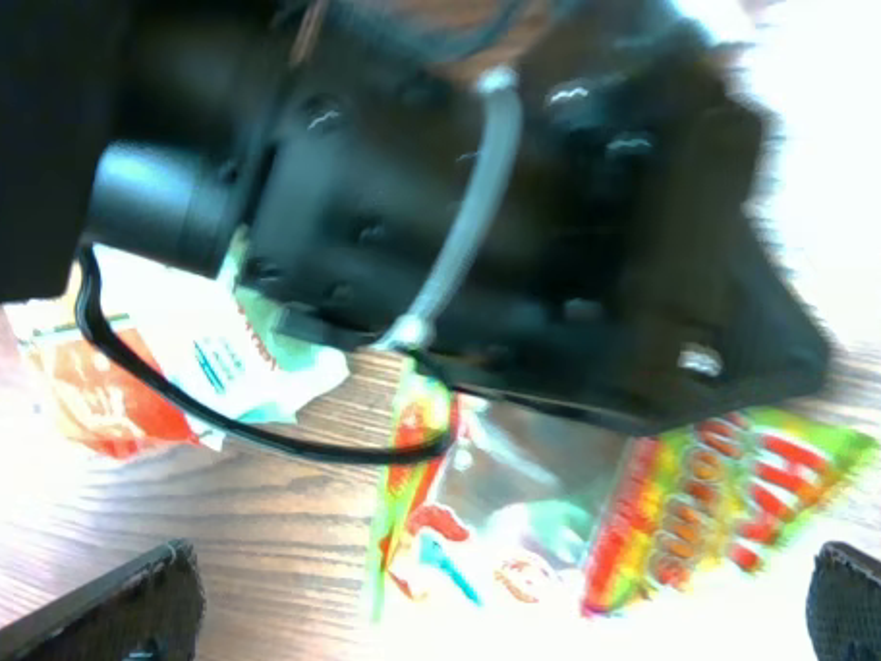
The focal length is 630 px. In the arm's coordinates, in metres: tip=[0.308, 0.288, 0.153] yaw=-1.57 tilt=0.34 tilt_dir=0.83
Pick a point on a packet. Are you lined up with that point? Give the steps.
Packet: at (567, 520)
Spot straight below the gripper: (609, 355)
Offset right in the picture ≈ -0.015 m
Offset up in the picture ≈ -0.073 m
Picture right, in the arm's axes = (cos(yaw), sin(yaw)) = (cos(-1.57), sin(-1.57)) = (0.001, -1.000)
Picture up, in the arm's axes = (-sin(yaw), cos(yaw)) = (1.000, 0.001)
Move = offset right × picture right + offset up × picture up = -0.015 × (0.001, -1.000) + (-0.073) × (1.000, 0.001) = (-0.073, 0.015) m
Goal = tip + move = (0.308, 0.288) + (-0.073, 0.015) = (0.235, 0.303) m
Length of the move = √((-0.073)² + 0.015²) = 0.075 m
Lined up (within 0.02 m)? 0.075 ≥ 0.02, so no
